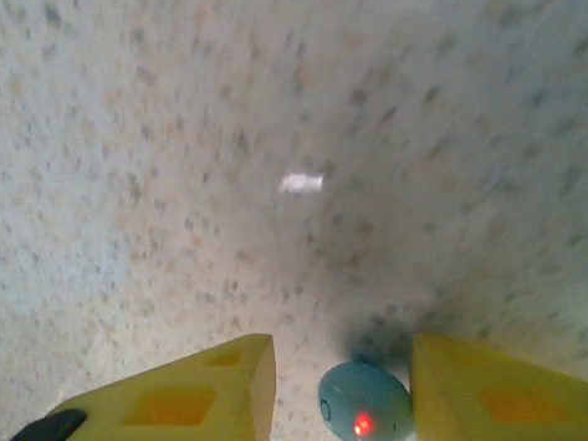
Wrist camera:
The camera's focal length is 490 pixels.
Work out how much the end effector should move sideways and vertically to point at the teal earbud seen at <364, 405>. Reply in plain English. That's 4 millimeters right and 10 millimeters down.
